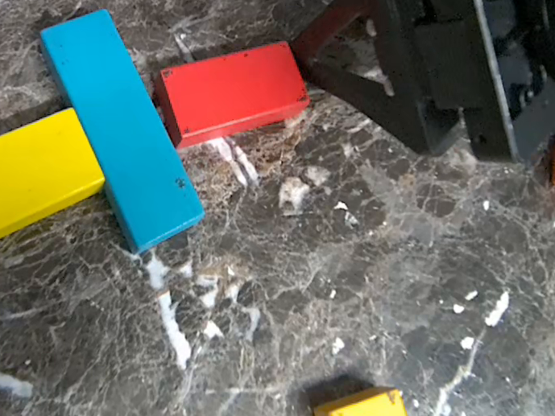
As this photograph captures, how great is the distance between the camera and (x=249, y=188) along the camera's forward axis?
0.230 meters

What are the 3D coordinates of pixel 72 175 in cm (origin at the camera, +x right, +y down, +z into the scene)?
(-7.5, -1.2, 18.9)

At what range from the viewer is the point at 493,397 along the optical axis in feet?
0.823

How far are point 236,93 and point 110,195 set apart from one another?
0.065 m

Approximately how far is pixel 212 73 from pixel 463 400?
0.162m

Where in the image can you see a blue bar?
(121, 129)

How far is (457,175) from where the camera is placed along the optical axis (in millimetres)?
271

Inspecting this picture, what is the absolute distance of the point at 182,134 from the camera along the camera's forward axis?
0.209 metres

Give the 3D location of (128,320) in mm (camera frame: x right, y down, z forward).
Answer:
(-56, 38, 200)

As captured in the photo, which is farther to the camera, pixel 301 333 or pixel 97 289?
pixel 301 333

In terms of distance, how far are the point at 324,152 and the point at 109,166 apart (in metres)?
0.098

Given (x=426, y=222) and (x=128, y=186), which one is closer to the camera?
(x=128, y=186)

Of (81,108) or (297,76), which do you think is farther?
(297,76)

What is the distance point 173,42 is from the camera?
0.232m

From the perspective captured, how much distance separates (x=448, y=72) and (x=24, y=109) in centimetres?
15.5

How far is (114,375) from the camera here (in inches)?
7.67

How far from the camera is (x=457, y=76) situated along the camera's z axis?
0.172 m

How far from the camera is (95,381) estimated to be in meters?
0.192
